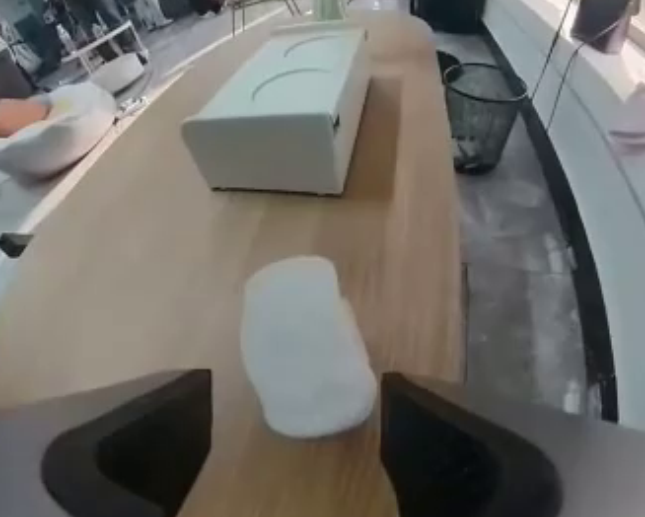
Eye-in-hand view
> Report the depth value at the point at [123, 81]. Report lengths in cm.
178 cm
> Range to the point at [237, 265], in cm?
24 cm
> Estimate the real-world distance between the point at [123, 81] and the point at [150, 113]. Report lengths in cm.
215 cm
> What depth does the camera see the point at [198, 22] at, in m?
2.76 m
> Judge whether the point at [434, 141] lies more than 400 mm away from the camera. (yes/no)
no
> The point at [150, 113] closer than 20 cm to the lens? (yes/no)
no
